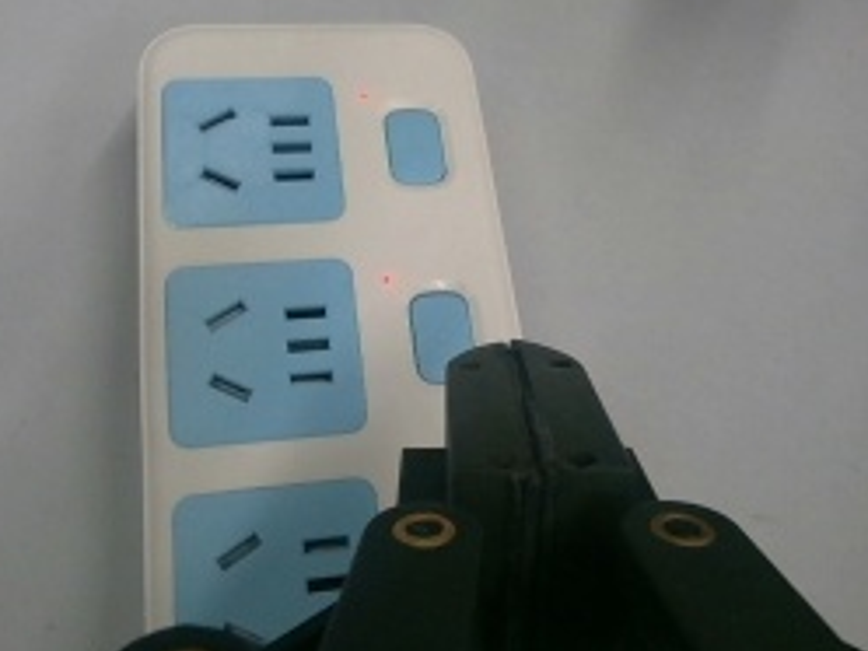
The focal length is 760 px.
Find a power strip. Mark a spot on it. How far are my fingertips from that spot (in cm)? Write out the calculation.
Where the fingertips would meet: at (506, 400), depth ≈ 11.2 cm
Power strip: at (327, 260), depth ≈ 14.1 cm
Ahead = object depth - fingertip depth = 14.1 - 11.2 = 2.9 cm
Right of the fingertips ≈ -3.1 cm
Down from the fingertips ≈ -2.4 cm
Total distance = sqrt(ahead^2 + right^2 + down^2) = sqrt(2.9^2 + (-3.1)^2 + (-2.4)^2) = 4.9 cm
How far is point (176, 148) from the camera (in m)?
0.145
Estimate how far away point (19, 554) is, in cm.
14.4
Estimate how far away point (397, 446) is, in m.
0.132
